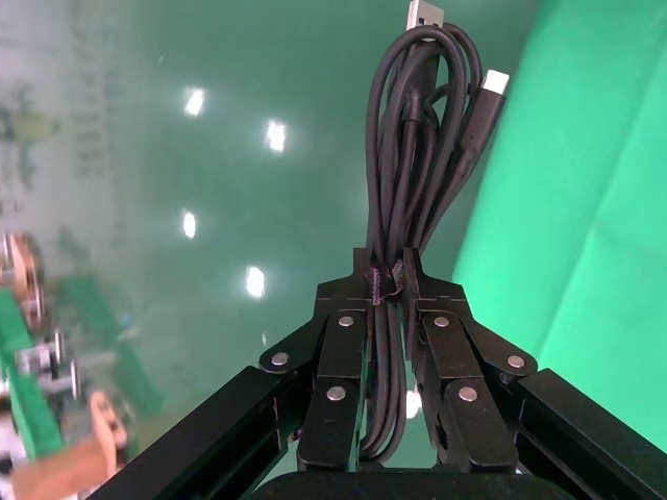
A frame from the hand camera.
Prompt: From this vantage point, how far off is the surface at (632, 236)? Answer in metres. Answer in JSON.
Response: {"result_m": 0.358}

Prompt: How far apart, point to point, are the surface at (617, 317) and the surface at (532, 170)? Answer in metres. Answer in JSON.
Response: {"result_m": 0.149}

Prompt: Need depth of the surface at (617, 317) from the camera. Answer in metres. Answer in JSON.
Response: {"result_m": 0.372}

Prompt: Find the distance between the surface at (567, 356) and the camera. Answer in metres. Answer in JSON.
Response: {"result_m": 0.405}

